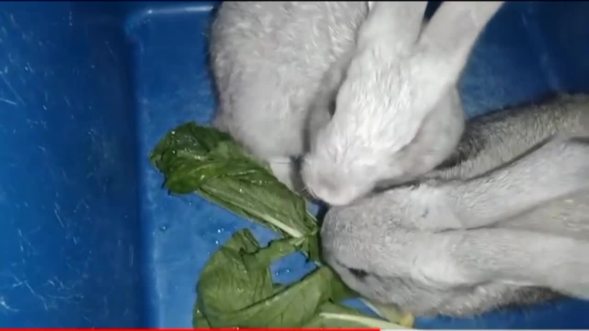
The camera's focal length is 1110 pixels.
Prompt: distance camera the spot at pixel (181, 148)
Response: 76.4 cm.

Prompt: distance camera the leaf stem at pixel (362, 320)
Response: 73.8 cm.

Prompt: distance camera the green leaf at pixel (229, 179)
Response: 75.7 cm.

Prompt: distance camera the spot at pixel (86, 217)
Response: 70.8 cm.

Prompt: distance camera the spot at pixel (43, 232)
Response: 66.0 cm.

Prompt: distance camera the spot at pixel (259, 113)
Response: 72.1 cm.

